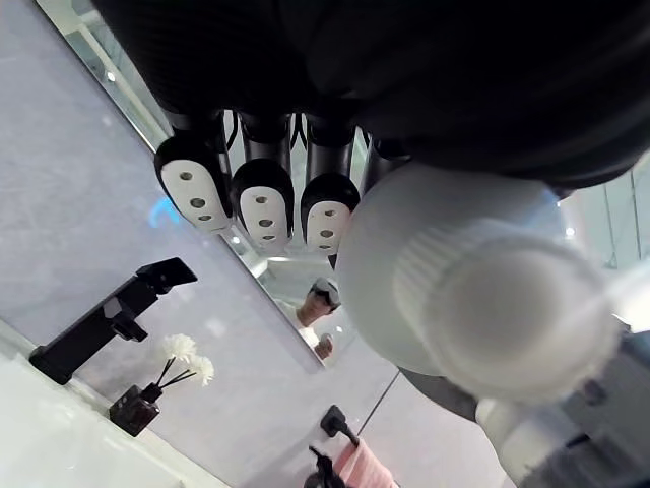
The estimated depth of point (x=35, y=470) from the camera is 0.261 m.
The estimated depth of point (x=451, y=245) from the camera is 0.074 m.
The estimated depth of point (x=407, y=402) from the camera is 0.781 m.
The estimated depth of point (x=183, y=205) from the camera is 0.109 m.
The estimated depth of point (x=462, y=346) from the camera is 0.069 m.
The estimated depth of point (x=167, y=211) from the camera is 0.463 m.
